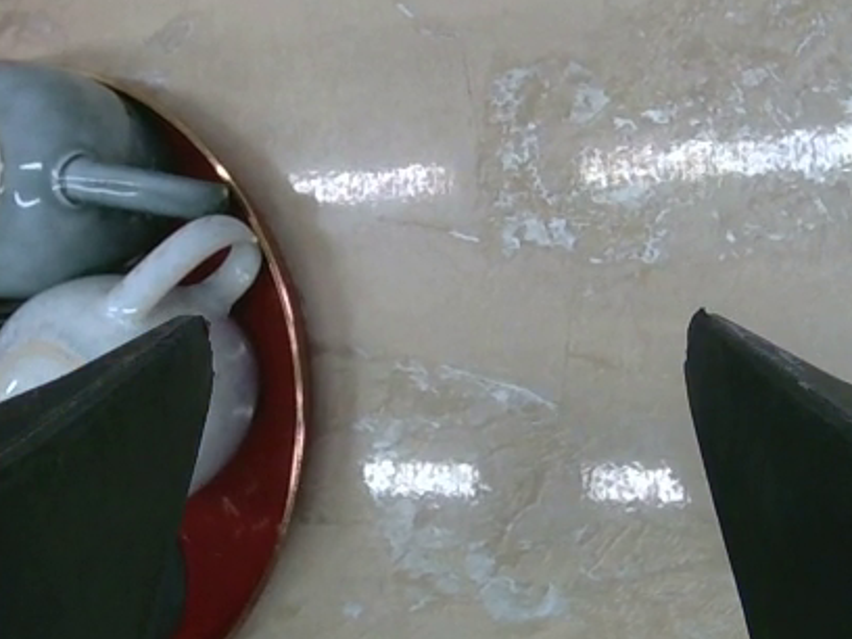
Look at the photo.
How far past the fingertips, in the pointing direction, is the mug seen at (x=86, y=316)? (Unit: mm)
82 mm
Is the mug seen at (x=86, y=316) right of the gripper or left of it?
left
